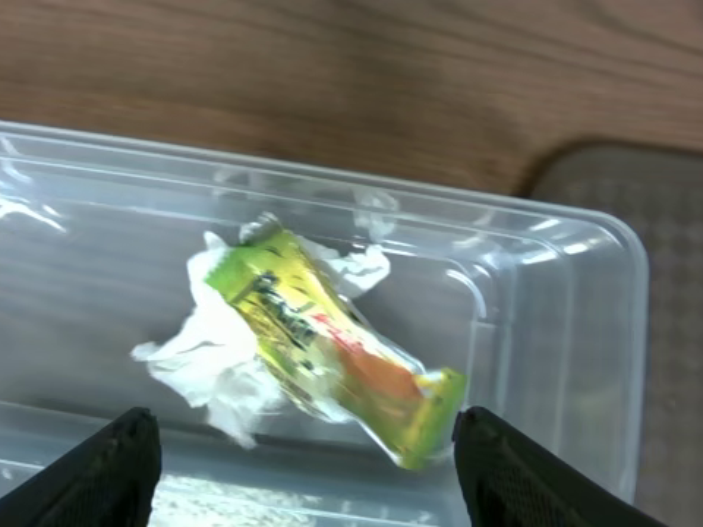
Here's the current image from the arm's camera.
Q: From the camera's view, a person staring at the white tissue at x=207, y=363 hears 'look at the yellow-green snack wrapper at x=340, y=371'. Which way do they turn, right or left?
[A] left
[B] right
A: B
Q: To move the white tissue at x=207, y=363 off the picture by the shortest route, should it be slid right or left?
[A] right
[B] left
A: B
